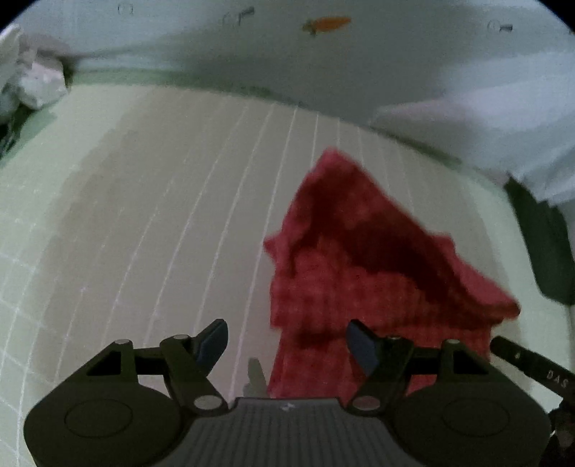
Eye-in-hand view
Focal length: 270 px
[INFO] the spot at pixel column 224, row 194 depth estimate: 11 inches.
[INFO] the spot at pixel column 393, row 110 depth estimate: 15 inches.
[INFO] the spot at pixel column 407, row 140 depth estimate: 17 inches.
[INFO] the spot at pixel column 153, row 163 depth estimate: 11 inches.
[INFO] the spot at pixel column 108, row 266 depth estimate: 8 inches.
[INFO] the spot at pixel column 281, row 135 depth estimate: 14 inches.
